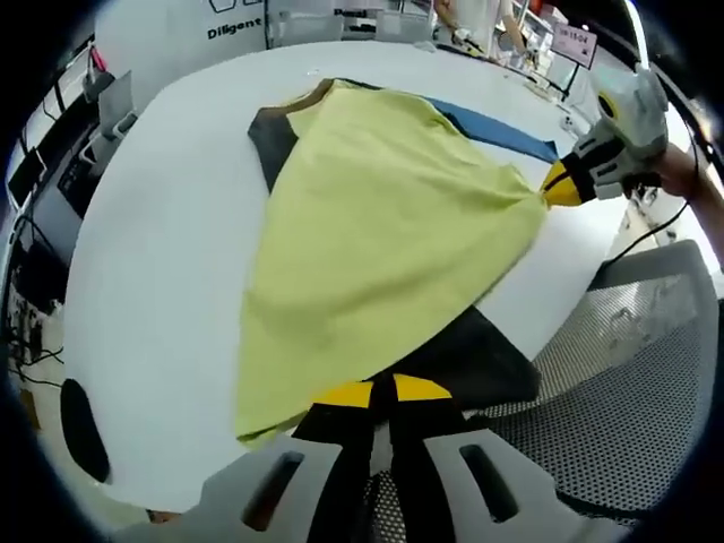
### Please tell me the depth of the spot at column 537, row 171 as seen from the camera. Answer in m. Roughly is fine.
0.27

### the depth at the spot at column 285, row 327? Answer in m. Roughly is fine.
0.13

### Need to know if the spot at column 189, row 335 is further from the camera than the spot at column 208, row 242.
No

### Please determine how far apart the spot at column 537, row 171 and the spot at column 189, row 335 are. Answer in m. Roughly is fine.
0.44

